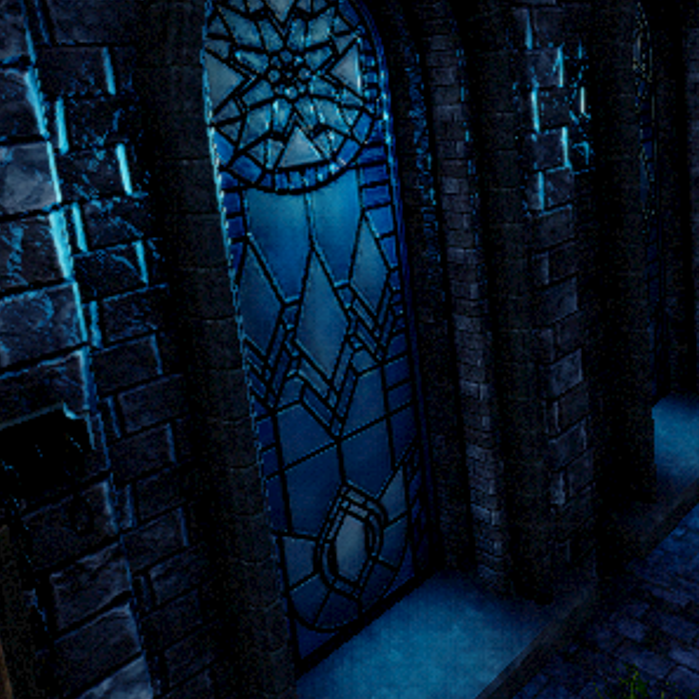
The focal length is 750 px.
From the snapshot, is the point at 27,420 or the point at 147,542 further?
the point at 147,542

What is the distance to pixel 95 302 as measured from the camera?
2.94 metres

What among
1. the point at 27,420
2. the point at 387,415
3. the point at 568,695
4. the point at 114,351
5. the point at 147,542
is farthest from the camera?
the point at 568,695

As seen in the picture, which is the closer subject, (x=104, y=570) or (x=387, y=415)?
(x=104, y=570)

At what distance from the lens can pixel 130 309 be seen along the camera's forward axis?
3027 mm

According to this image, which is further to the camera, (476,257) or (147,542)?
(476,257)

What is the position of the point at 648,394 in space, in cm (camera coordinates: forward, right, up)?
(511, 208, -32)

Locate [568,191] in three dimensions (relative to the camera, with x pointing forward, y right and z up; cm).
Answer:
(450, 137, 98)

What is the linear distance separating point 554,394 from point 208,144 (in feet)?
9.41

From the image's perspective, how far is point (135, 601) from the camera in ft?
10.7

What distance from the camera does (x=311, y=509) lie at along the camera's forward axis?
430cm

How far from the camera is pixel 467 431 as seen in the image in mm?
4542

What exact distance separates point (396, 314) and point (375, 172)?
32.7 inches

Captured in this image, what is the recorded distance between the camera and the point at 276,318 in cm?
392

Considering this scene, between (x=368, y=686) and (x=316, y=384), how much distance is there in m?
1.58

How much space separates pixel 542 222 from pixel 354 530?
206cm

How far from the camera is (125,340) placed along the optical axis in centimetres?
304

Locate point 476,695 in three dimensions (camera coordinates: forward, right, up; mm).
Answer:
(4225, 691, -1738)

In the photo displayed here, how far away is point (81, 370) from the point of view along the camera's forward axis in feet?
9.51

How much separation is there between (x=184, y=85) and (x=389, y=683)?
3.24 meters

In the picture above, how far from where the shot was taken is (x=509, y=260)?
157 inches

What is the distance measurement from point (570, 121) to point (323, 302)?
1.98 meters

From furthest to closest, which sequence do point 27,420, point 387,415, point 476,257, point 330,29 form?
1. point 387,415
2. point 476,257
3. point 330,29
4. point 27,420
